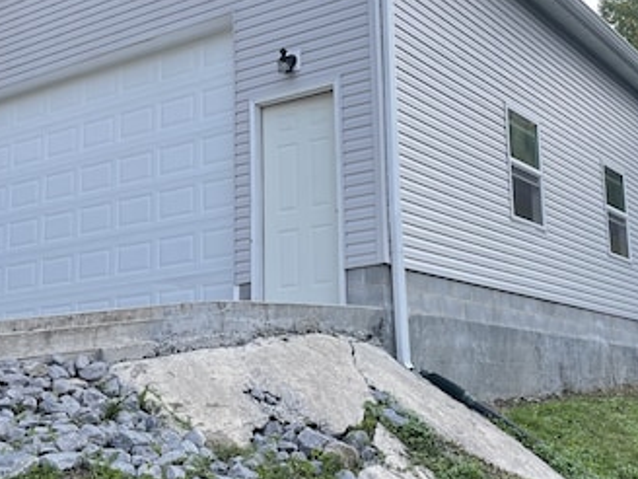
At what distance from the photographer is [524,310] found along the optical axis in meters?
8.33

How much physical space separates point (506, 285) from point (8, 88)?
554 centimetres

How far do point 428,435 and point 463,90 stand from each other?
400 cm

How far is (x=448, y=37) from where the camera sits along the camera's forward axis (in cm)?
790

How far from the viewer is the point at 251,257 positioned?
7.50 m

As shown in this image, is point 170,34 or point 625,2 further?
point 625,2

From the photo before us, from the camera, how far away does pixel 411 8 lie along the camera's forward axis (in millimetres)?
7368

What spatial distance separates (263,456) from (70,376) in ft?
3.39

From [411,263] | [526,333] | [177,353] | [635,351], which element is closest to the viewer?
[177,353]

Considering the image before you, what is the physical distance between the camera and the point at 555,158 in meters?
9.61

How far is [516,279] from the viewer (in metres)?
8.36

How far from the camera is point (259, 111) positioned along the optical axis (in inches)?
305

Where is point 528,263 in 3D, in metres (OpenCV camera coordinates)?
(1.96, 0.23, 8.62)

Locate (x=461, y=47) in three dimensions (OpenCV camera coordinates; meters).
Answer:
(1.27, -1.70, 8.11)

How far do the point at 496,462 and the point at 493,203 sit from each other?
3.60m

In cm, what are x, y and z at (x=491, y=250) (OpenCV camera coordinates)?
(150, 9, 805)

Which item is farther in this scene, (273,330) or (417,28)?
(417,28)

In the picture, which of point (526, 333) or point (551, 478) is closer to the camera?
point (551, 478)

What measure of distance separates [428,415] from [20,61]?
6.51 m

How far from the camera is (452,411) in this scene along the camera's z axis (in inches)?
223

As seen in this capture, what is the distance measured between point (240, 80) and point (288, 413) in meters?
4.02

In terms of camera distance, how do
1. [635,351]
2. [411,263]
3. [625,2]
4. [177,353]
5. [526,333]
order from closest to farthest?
[177,353] → [411,263] → [526,333] → [635,351] → [625,2]

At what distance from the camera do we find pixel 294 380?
16.1 feet
